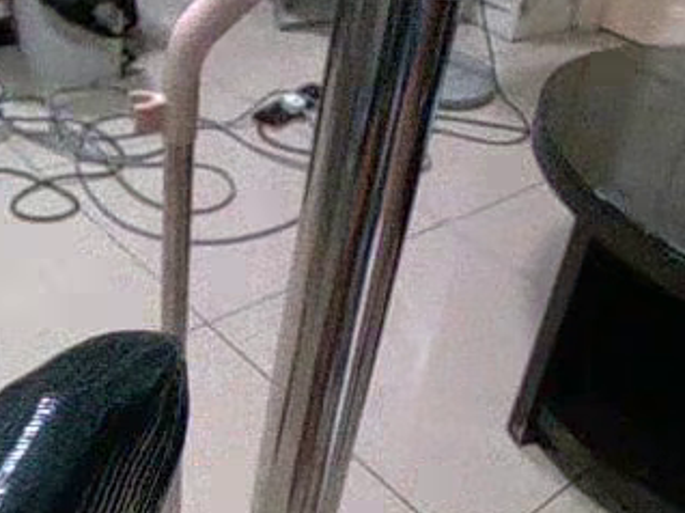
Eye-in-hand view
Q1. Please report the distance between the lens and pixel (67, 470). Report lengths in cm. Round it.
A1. 7cm from the camera.

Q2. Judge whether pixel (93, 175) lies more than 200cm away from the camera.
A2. No.

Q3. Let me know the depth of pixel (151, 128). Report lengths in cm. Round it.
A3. Its depth is about 56cm.

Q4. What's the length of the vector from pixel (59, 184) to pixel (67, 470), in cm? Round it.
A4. I'd say 150cm.

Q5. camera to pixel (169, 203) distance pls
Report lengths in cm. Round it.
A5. Maybe 60cm.

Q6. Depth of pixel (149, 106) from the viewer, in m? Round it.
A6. Maybe 0.55m.

